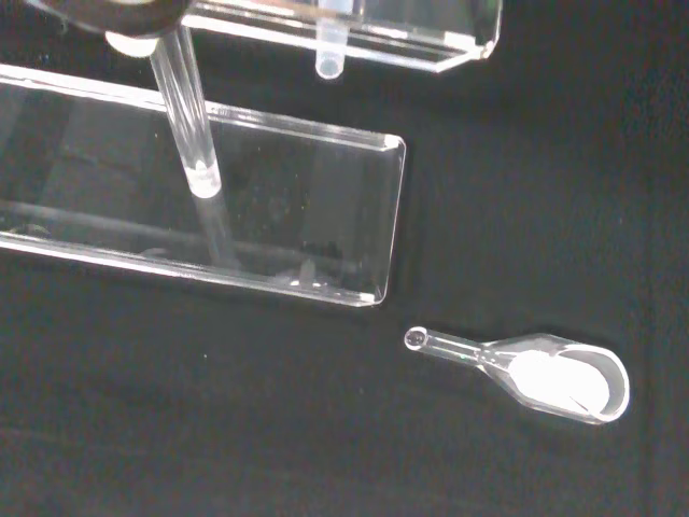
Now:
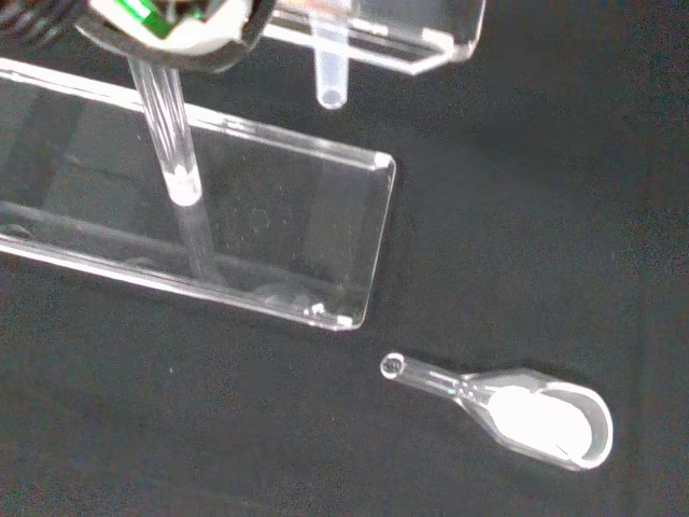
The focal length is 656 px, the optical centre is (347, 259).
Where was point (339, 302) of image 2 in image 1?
[360, 280]
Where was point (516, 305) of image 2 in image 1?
[529, 273]
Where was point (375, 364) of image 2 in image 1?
[398, 338]
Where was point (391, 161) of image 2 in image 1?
[400, 141]
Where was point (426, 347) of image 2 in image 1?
[446, 318]
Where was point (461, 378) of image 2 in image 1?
[482, 346]
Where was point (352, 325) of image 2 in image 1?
[374, 301]
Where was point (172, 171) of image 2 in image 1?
[193, 166]
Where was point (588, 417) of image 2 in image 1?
[605, 374]
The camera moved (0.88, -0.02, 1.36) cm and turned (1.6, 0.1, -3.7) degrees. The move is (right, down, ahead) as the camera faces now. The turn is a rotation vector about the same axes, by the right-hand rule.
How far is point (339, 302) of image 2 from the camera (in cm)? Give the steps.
Same point in image 1: (360, 280)
Lens distortion: small
Corrected for the turn = (360, 280) rotated by (-1.6, -0.1, 3.7) degrees = (357, 299)
Parallax in x = 357 - 339 = 18 px
Pixels from centre = 357 - 347 = 10 px
Depth = (focal length * move right - pixels from centre * move ahead) / parallax = (656 * 0.88 - 10 * 1.36) / 18 = (577.28 - 13.6) / 18 = 563.68 / 18 = 31.3 cm
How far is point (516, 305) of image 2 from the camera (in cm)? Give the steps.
Same point in image 1: (529, 273)
Lens distortion: small
Corrected for the turn = (529, 273) rotated by (-1.6, -0.1, 3.7) degrees = (526, 303)
Parallax in x = 526 - 516 = 10 px
Pixels from centre = 526 - 347 = 179 px
Depth = (focal length * move right - pixels from centre * move ahead) / parallax = (656 * 0.88 - 179 * 1.36) / 10 = (577.28 - 243.44) / 10 = 333.84 / 10 = 33.4 cm
